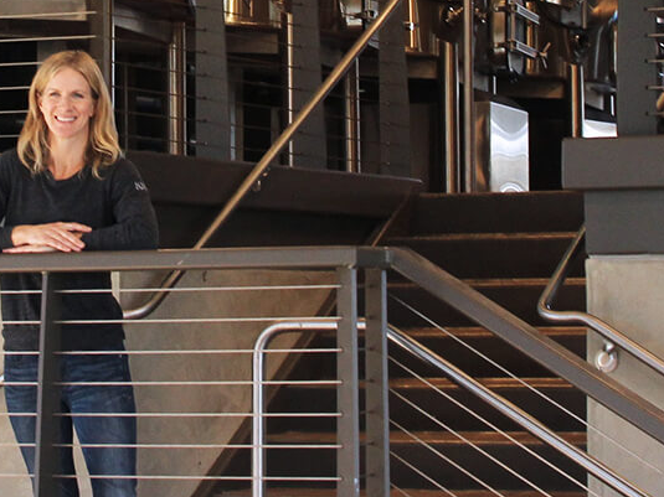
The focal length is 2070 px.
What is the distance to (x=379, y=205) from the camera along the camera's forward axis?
8.11m

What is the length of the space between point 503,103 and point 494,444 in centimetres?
570

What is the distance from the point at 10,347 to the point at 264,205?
7.60 ft

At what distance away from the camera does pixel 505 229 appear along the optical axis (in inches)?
317

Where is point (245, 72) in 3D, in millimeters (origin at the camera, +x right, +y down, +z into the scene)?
(-432, -877, 10253)

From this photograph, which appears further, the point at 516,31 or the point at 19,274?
the point at 516,31

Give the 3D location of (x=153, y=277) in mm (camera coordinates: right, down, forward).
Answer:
(-568, 89, 6591)

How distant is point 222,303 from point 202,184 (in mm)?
540

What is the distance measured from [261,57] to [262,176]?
8.23 feet

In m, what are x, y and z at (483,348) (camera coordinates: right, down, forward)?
(0.55, 0.36, 7.48)

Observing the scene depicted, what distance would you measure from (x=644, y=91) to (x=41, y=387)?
247 centimetres

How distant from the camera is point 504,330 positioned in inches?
174

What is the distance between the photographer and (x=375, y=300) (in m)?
4.47

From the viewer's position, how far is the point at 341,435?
14.5 ft

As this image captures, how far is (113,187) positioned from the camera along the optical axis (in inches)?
203

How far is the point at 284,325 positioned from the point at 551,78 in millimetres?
7747

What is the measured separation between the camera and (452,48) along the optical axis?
10491 millimetres

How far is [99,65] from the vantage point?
21.1ft

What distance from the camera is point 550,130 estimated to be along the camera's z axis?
13882 mm
